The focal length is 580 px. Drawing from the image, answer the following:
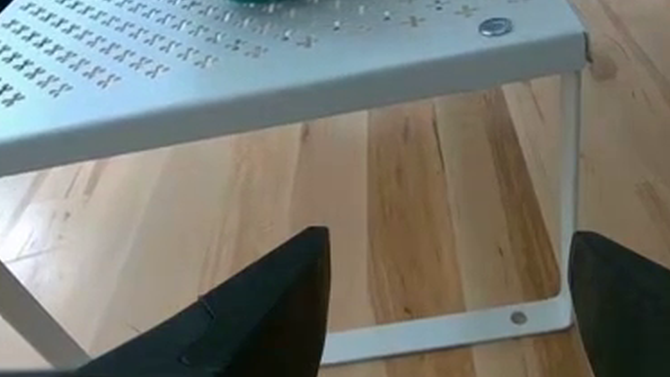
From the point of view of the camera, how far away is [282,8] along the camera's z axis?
0.197m

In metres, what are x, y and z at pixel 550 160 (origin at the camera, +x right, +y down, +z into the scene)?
(0.117, -0.015, 0.304)

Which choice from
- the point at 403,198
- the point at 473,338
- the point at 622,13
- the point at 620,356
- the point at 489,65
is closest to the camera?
the point at 620,356

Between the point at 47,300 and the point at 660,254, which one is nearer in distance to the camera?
the point at 660,254

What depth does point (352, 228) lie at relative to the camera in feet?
1.004

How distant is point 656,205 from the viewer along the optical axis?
26.2 cm

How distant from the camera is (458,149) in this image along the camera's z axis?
329 millimetres

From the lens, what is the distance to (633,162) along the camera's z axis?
0.937 feet

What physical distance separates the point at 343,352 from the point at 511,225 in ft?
0.329

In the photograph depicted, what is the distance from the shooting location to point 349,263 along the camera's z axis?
11.43 inches

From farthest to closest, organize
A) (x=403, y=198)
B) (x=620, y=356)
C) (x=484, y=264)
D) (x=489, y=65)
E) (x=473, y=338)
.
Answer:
(x=403, y=198)
(x=484, y=264)
(x=473, y=338)
(x=489, y=65)
(x=620, y=356)

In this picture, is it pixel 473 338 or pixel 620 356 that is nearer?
pixel 620 356

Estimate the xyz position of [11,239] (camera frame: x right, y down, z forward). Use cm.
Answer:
(-19.2, 3.0, 37.6)

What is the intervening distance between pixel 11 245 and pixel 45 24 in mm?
182

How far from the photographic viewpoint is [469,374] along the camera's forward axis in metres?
0.230

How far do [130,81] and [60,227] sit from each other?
0.731 ft

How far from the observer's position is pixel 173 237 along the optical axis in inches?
13.35

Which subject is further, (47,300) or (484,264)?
(47,300)

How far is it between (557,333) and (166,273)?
0.199 m

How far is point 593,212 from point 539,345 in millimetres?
78

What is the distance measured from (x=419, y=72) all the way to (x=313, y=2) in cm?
6.1

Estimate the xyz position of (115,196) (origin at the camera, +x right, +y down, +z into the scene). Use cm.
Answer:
(-13.4, 0.4, 38.2)

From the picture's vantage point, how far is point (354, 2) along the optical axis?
0.611ft
